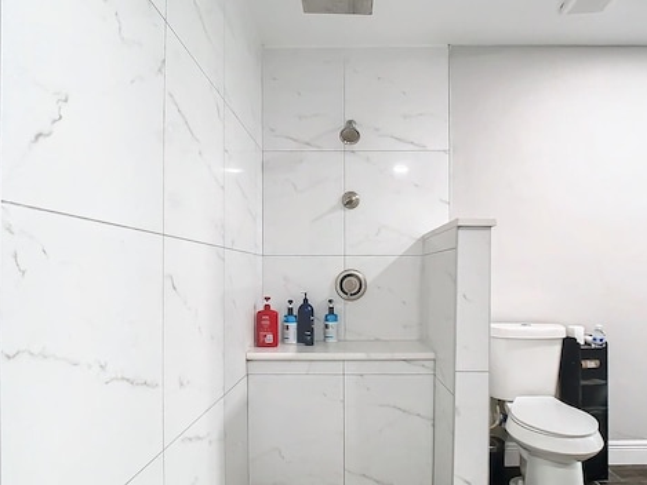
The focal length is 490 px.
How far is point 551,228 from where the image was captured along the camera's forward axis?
2.68 metres

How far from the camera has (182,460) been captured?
1.36 metres

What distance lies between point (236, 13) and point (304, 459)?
2.02 meters

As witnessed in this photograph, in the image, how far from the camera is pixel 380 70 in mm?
2804

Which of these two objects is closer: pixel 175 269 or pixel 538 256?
pixel 175 269

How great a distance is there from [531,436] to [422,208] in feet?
4.29

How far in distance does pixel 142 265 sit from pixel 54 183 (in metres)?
0.36

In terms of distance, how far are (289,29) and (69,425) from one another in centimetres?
231

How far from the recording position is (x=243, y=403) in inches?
84.9

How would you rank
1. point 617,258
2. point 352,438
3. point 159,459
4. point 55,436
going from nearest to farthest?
1. point 55,436
2. point 159,459
3. point 352,438
4. point 617,258

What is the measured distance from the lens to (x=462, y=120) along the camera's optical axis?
9.07 feet

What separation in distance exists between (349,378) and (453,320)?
61 centimetres

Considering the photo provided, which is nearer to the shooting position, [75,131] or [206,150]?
[75,131]

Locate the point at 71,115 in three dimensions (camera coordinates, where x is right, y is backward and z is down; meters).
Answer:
(-0.43, -0.87, -0.22)

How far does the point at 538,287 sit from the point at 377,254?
921 mm

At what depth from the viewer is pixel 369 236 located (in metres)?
2.75

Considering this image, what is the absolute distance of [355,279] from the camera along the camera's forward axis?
272 centimetres

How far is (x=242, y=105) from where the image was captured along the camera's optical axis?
7.42ft

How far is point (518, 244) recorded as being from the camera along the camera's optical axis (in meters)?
2.69

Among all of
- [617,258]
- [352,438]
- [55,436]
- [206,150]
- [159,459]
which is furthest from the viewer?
[617,258]

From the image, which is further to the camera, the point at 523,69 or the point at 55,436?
the point at 523,69

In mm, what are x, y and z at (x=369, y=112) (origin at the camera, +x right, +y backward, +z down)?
(260, -2790, -728)

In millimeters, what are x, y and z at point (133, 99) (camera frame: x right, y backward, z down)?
(-418, -1120, -312)
